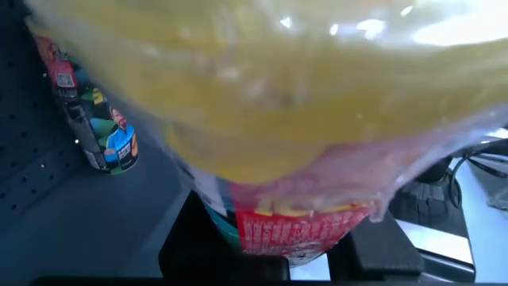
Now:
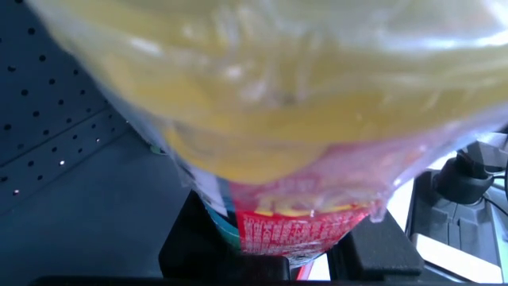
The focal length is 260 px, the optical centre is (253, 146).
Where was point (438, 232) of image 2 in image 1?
[409, 213]
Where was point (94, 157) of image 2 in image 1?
[66, 183]
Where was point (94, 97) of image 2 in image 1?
[57, 125]
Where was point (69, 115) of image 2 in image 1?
[33, 146]
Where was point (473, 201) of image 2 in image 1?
[438, 178]
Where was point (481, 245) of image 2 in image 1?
[448, 220]
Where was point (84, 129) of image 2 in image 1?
[52, 157]
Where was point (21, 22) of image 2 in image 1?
out of view
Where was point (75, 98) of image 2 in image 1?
[38, 130]
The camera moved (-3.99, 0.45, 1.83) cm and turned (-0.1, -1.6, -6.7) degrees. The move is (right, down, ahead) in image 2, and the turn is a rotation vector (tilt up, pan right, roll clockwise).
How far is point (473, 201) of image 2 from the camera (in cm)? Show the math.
In image 1: (438, 178)
Lens distortion: small
With the camera's turn undone = (438, 178) rotated by (0.1, 1.6, 6.7) degrees = (444, 200)
Shift in x = 444 − 473 = -29 px
Pixels from centre = 444 − 253 = 191 px
Depth = (focal length × move right − pixels from centre × move ahead) ÷ shift = (260 × (-3.99) − 191 × 1.83) ÷ (-29) = (-1037.4 − 349.53) ÷ (-29) = -1386.93 ÷ (-29) = 47.8 cm
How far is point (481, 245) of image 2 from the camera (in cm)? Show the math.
In image 1: (448, 220)
Lens distortion: small
With the camera's turn undone = (448, 220) rotated by (0.1, 1.6, 6.7) degrees = (449, 244)
Shift in x = 449 − 481 = -32 px
Pixels from centre = 449 − 253 = 196 px
Depth = (focal length × move right − pixels from centre × move ahead) ÷ shift = (260 × (-3.99) − 196 × 1.83) ÷ (-32) = (-1037.4 − 358.68) ÷ (-32) = -1396.08 ÷ (-32) = 43.6 cm
